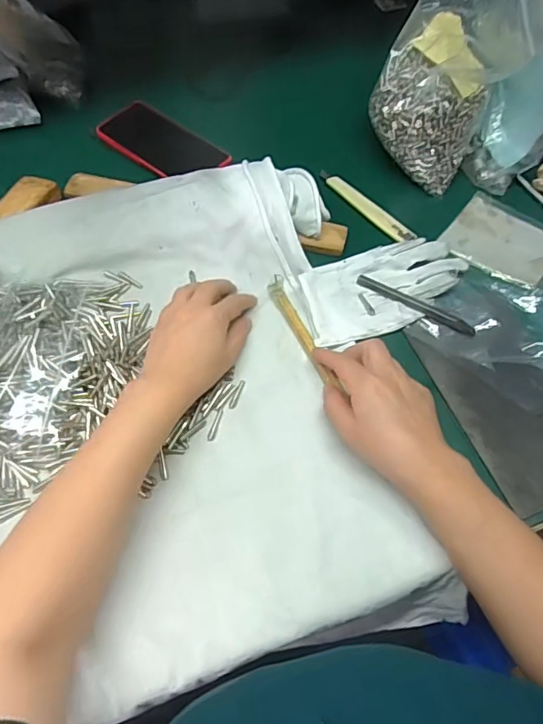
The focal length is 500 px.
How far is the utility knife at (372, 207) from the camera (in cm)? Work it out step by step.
Edge pixels: (320, 172), (409, 240)
Real size parallel to the image plane: about 12.5 cm
Size in the image = sqrt((409 - 320)^2 + (240 - 172)^2) = 112 px
Depth = focal length * real size / size in the image = 500 * 12.5 / 112 = 55.8 cm
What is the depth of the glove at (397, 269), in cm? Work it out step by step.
Edge pixels: (311, 315), (467, 263)
Real size parallel to the image plane: about 16.5 cm
Size in the image = sqrt((467 - 311)^2 + (315 - 263)^2) = 164 px
Depth = focal length * real size / size in the image = 500 * 16.5 / 164 = 50.3 cm
